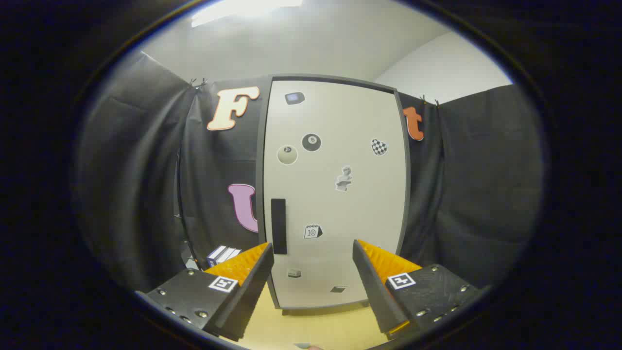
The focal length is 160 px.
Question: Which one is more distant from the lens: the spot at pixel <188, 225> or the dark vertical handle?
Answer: spot at pixel <188, 225>

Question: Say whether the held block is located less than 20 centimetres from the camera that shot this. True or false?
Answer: not in this picture

